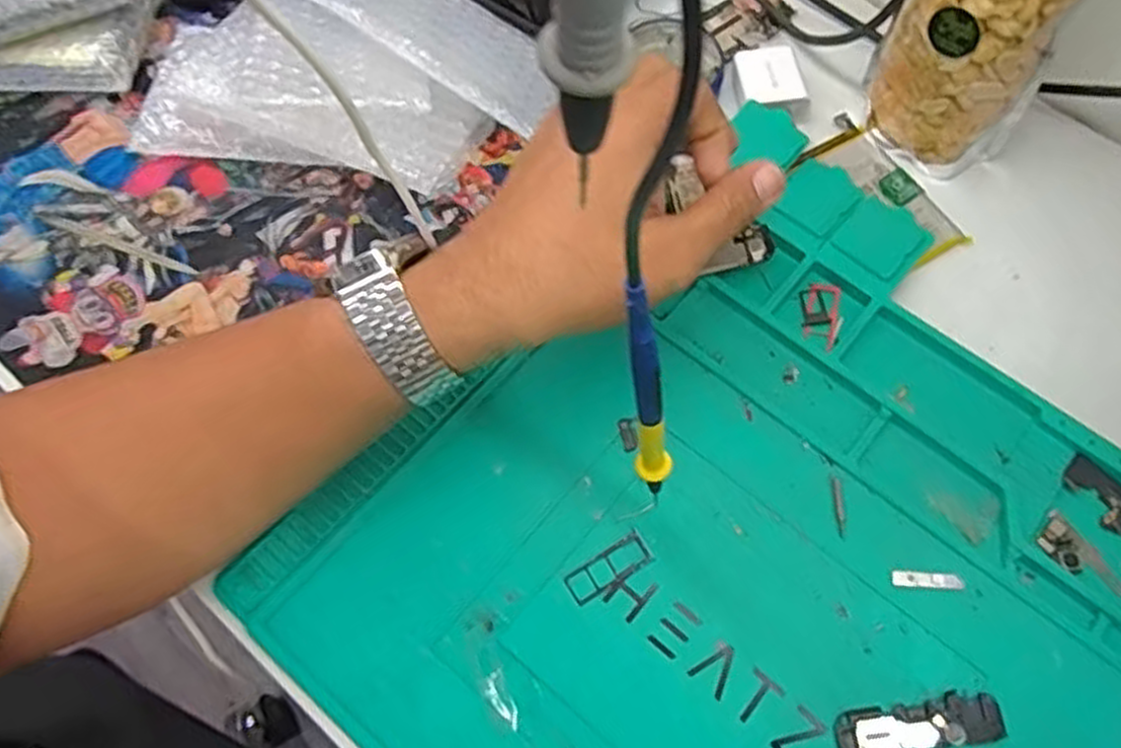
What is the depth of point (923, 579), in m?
0.340
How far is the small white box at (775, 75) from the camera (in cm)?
44.6
